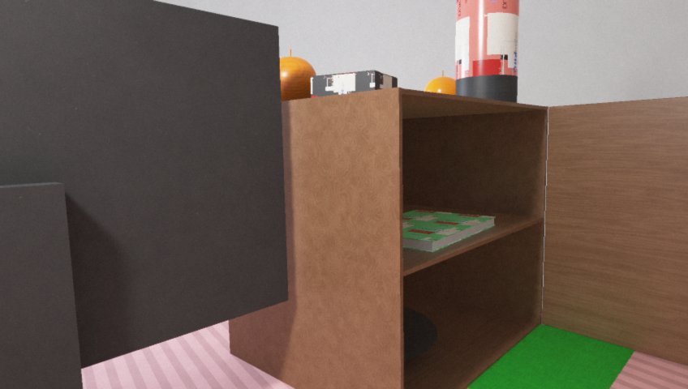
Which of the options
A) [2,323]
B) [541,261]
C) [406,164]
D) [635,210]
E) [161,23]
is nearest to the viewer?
[2,323]

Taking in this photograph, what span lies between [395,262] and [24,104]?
332 millimetres

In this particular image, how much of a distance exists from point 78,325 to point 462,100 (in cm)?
43.2

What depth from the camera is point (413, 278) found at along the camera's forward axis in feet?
2.95

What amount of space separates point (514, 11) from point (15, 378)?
0.68m

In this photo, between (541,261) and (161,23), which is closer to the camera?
(161,23)

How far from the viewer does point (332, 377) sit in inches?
20.11

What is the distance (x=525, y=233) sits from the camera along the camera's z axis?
2.417ft

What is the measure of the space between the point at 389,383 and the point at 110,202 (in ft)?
1.03

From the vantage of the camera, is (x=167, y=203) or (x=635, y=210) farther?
(x=635, y=210)

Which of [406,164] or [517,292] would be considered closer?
[517,292]

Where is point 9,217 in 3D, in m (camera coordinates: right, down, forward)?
(-0.231, 0.016, 0.308)

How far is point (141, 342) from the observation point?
1.330 feet

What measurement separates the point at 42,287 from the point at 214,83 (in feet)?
0.76

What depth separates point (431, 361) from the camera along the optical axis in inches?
24.14

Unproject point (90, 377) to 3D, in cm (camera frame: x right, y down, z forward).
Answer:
(-34.0, 24.5, 59.9)

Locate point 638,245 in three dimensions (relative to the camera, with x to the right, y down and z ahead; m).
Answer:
(0.409, 0.072, 0.621)

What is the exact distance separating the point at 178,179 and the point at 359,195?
17.5cm

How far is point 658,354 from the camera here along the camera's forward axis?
615mm

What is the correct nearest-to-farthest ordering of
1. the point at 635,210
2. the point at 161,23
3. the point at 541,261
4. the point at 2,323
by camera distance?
1. the point at 2,323
2. the point at 161,23
3. the point at 635,210
4. the point at 541,261

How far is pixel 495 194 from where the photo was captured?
76.5 centimetres

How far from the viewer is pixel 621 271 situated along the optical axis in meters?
0.64

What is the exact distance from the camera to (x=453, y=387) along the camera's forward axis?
21.49 inches
